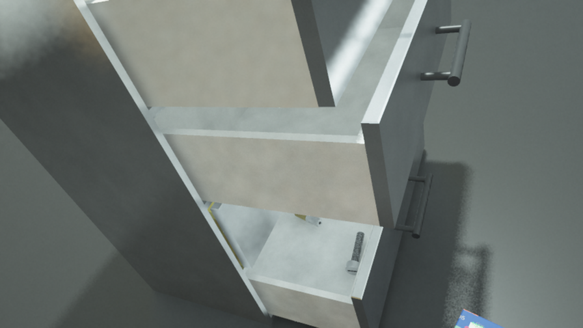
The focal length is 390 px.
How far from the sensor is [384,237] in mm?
490

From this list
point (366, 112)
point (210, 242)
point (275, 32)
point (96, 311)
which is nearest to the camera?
point (275, 32)

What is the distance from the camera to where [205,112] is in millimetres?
448

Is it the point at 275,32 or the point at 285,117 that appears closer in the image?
the point at 275,32

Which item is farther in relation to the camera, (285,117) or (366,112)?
(285,117)

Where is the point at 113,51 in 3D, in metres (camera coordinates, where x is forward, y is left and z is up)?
(0.294, 0.134, 0.085)

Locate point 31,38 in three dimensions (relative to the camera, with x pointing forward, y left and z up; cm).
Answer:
(31.1, 20.7, 10.0)

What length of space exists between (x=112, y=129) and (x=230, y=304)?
0.312 m

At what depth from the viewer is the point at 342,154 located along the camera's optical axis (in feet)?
0.929

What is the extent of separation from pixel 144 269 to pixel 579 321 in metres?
0.574

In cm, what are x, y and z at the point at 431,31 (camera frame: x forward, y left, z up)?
(41.0, -14.7, 13.9)

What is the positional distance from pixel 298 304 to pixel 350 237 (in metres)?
0.157

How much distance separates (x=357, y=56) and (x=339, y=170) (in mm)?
85

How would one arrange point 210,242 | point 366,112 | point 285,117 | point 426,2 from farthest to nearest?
point 285,117 > point 210,242 > point 426,2 > point 366,112

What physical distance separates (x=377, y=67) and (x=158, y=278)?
1.457 ft

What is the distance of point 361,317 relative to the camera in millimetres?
446

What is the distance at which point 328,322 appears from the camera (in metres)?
0.495

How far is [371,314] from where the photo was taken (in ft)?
1.514

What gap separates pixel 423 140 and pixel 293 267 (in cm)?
32.9

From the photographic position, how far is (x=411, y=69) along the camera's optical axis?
330 mm

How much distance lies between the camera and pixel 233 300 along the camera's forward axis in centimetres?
53.5

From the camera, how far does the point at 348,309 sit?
44.9 cm
